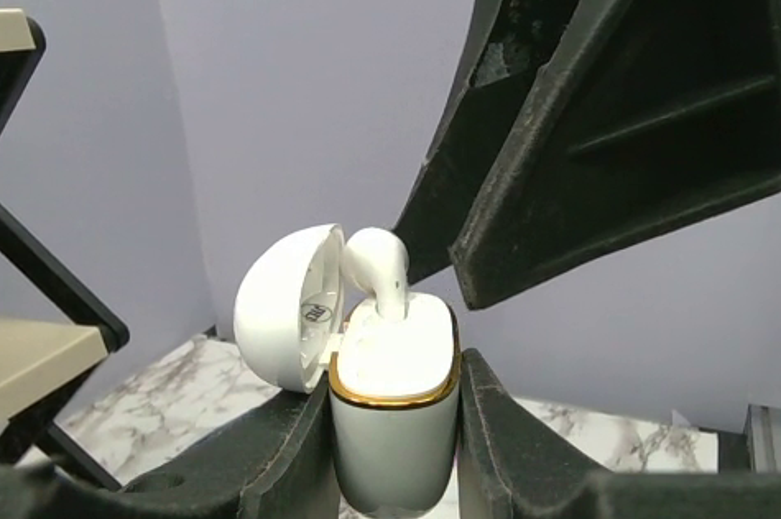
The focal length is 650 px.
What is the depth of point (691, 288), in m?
0.69
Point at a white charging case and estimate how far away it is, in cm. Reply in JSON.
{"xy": [392, 432], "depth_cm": 10.1}
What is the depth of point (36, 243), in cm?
46.4
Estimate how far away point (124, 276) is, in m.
0.82
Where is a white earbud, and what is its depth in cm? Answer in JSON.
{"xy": [377, 266], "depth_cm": 13.6}
